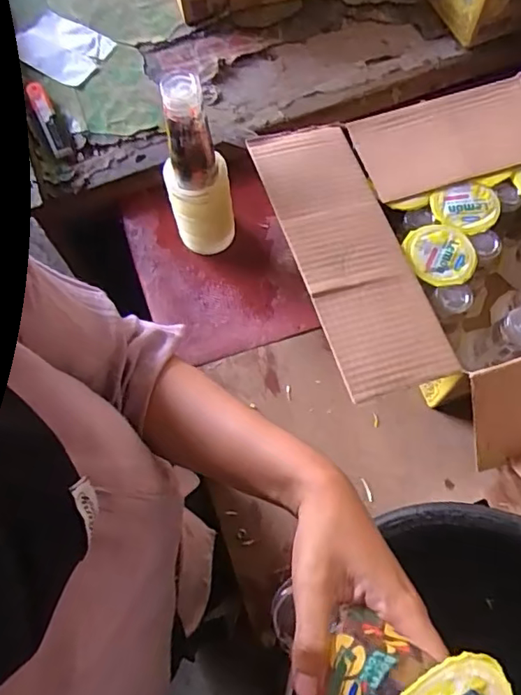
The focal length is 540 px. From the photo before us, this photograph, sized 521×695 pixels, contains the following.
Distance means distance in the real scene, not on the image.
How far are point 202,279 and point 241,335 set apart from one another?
98mm

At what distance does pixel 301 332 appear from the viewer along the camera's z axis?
0.68m

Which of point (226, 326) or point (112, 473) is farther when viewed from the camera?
point (226, 326)

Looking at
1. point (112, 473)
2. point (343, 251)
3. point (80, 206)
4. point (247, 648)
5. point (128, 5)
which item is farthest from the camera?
point (247, 648)

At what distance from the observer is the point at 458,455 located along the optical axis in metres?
0.62

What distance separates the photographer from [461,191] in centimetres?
60.6

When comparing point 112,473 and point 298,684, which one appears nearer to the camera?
point 298,684

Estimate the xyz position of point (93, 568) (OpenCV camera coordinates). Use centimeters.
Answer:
(-8.8, 11.6, 28.3)

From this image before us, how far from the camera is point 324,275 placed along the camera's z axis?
548 millimetres

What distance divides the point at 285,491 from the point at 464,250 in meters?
0.38

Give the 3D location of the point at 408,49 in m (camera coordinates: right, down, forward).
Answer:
(0.222, -0.448, 0.810)

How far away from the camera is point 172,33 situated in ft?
2.73

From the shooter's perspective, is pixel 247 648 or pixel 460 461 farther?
pixel 247 648

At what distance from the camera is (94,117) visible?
0.78m

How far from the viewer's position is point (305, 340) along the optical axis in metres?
0.68

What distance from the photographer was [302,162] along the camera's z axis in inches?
24.10

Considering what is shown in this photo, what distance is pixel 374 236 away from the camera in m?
0.58

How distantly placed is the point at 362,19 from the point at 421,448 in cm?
66.0

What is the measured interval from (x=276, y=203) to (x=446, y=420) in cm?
31.6

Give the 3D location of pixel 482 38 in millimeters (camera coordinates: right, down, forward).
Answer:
(323, -450, 784)

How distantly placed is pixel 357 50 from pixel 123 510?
2.540 ft

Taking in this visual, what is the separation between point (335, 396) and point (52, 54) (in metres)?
0.67

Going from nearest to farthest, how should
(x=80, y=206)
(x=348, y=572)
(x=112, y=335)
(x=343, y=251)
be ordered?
(x=348, y=572) → (x=112, y=335) → (x=343, y=251) → (x=80, y=206)
